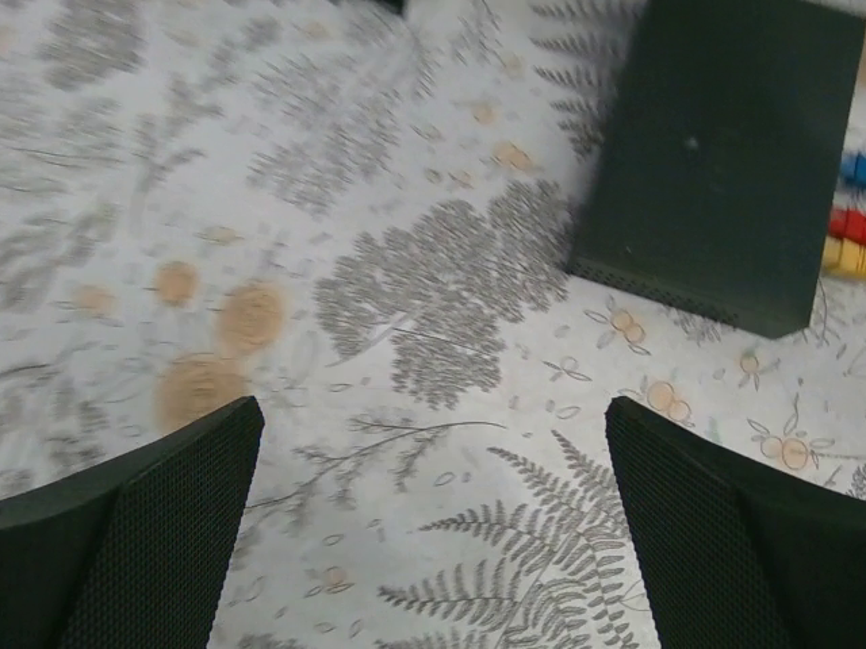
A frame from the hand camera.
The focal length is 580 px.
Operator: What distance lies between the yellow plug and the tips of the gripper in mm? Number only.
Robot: 211
